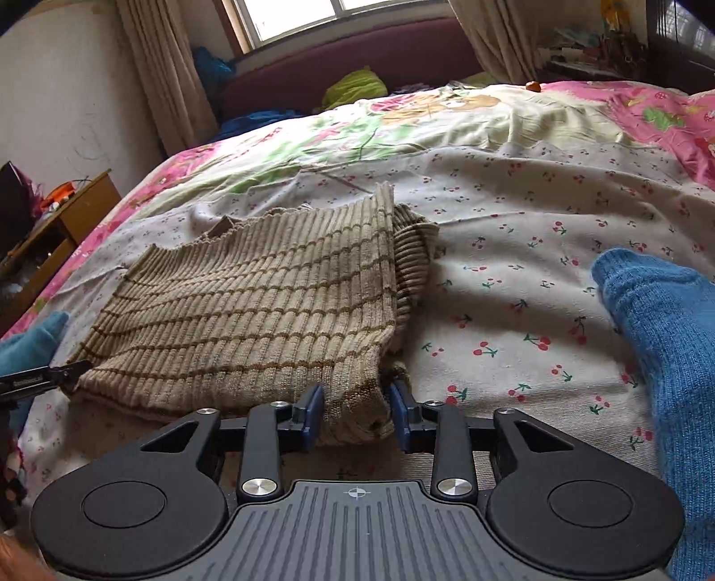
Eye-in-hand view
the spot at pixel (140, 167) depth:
186.6 cm
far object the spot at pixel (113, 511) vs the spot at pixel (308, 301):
the spot at pixel (308, 301)
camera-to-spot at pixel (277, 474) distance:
6.1 cm
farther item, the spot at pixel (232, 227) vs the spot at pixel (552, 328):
the spot at pixel (232, 227)
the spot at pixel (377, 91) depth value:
149.7 cm
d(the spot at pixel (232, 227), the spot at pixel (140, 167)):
222.4 cm
